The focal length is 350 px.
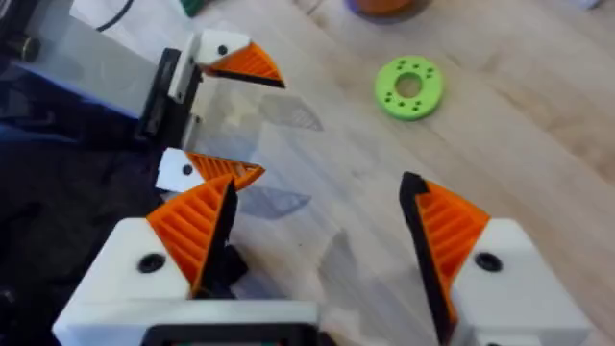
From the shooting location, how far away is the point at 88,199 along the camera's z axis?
163.6 cm

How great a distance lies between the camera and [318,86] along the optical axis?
51.9cm

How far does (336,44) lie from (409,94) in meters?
0.135

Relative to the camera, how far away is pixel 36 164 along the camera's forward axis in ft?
5.730

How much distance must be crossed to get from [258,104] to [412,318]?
1.192ft

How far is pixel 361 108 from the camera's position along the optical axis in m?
0.499

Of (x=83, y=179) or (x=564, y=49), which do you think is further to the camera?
(x=83, y=179)

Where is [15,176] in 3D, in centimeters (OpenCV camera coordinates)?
(-147.8, 4.5, 175.1)

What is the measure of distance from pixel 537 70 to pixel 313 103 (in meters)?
0.300

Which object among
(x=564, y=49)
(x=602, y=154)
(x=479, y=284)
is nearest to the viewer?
(x=479, y=284)

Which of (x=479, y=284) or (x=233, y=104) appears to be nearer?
(x=479, y=284)

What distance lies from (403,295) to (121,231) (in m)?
0.363

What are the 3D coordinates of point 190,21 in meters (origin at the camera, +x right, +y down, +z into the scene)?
(-0.203, -0.245, 0.589)

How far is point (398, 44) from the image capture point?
506 mm

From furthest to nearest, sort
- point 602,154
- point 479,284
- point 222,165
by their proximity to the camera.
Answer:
point 602,154 > point 222,165 > point 479,284

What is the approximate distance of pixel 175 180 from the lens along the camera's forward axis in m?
0.332

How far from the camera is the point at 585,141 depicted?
0.430 meters

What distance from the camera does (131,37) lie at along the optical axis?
0.609m

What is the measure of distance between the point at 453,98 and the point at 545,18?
0.534ft

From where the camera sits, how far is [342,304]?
455 millimetres

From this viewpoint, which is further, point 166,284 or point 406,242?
point 406,242

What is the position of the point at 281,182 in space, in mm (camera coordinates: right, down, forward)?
(-44, 21, 504)

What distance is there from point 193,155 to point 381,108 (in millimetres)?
270
